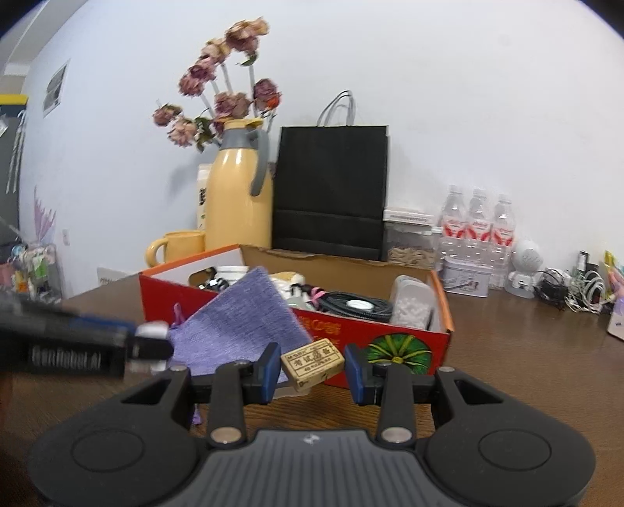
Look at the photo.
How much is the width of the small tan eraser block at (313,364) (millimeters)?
21 mm

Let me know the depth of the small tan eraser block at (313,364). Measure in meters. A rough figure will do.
0.14 m

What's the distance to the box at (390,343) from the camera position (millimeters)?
216 mm

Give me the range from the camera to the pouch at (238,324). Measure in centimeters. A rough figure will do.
25 cm

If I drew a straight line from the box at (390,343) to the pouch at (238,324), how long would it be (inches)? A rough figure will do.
5 in

